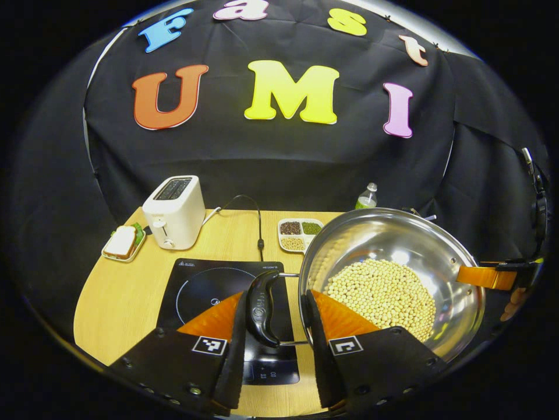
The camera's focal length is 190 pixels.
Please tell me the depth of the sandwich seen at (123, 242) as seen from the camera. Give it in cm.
~38.8 cm.
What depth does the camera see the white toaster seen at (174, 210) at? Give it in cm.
~39.0 cm.
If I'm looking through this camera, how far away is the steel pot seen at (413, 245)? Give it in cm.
~21.1 cm.
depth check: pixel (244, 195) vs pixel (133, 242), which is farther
Pixel (244, 195).
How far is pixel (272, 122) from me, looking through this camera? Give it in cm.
~58.4 cm.
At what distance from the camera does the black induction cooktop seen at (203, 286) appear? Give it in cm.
~32.5 cm.
